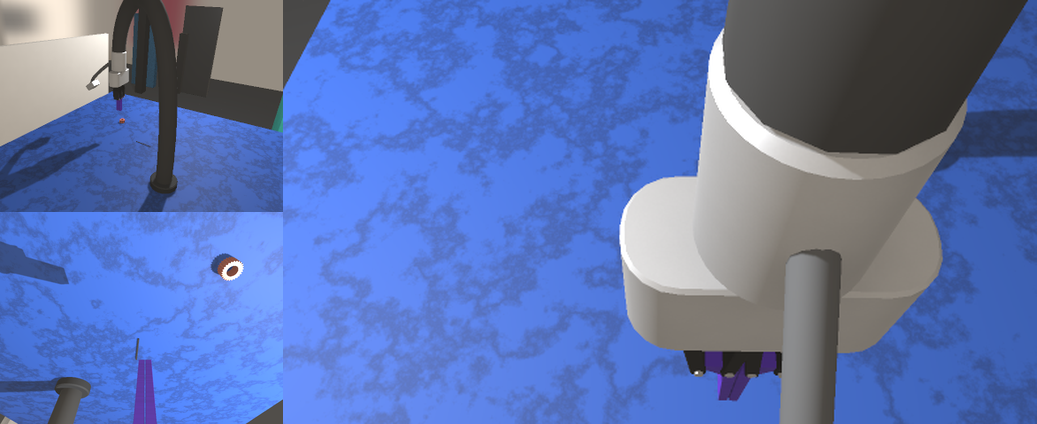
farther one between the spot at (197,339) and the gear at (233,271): The spot at (197,339)
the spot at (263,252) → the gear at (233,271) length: 4.0 cm
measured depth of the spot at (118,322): 26.5 cm
